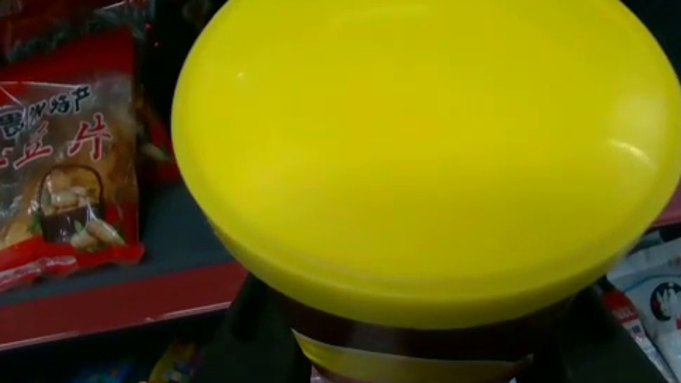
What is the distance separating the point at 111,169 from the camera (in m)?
0.44

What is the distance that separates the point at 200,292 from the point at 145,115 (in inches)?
10.18

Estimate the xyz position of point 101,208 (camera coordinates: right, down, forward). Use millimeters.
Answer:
(-208, 15, 412)

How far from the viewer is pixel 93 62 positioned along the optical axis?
19.22 inches

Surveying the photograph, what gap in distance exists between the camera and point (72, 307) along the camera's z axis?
0.39 meters

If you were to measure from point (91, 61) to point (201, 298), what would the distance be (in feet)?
0.95

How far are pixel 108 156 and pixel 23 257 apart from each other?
11.3 centimetres

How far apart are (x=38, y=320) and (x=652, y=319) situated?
0.76 meters

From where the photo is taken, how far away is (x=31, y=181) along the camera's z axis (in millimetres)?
426

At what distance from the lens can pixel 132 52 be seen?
0.50 m

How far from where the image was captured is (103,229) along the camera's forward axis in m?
0.40

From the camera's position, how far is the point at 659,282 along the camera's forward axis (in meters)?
0.66

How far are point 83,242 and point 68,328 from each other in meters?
0.07

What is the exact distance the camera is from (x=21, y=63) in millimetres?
500

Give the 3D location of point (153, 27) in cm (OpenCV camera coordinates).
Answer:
(-21.4, -18.9, 55.0)

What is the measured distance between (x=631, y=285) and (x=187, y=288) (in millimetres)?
649

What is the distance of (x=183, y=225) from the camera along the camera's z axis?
1.413 feet

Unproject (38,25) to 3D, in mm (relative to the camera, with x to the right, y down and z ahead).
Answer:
(-333, -183, 537)
